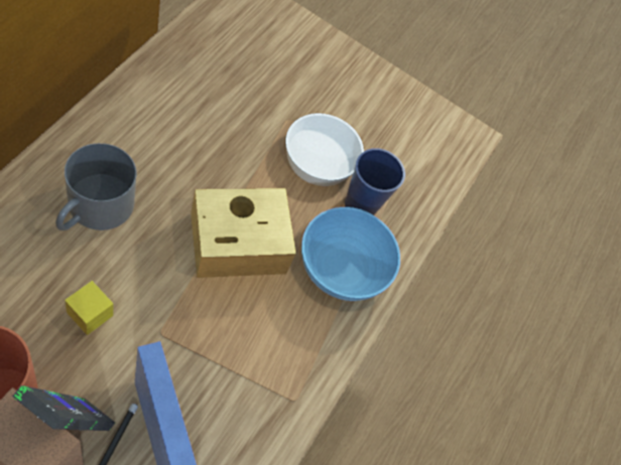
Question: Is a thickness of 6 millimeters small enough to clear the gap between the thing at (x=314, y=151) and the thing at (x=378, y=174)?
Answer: Yes.

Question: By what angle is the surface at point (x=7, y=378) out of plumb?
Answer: 90°.

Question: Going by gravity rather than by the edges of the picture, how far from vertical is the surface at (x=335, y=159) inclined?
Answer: 90°.

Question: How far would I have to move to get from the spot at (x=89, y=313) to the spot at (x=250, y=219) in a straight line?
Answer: 257 millimeters.

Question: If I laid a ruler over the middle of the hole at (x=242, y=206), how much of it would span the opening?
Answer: 38 millimeters.

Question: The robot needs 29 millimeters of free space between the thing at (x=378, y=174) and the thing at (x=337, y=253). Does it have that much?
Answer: No.

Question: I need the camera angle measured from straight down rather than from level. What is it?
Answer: 32°.

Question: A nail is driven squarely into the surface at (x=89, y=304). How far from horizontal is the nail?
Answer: 90°.

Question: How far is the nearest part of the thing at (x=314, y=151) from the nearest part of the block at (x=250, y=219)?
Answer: 69 millimeters.

